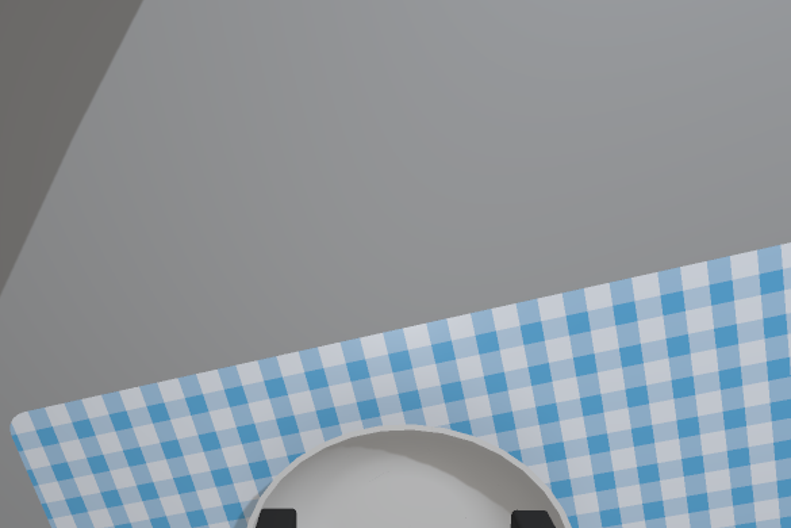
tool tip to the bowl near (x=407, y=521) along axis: 14.1 cm
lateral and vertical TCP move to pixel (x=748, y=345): 18.8 cm right / 0.2 cm up
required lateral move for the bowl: right
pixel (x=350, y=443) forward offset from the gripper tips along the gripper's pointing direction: 12.2 cm
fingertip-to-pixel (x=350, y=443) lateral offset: 1.7 cm left
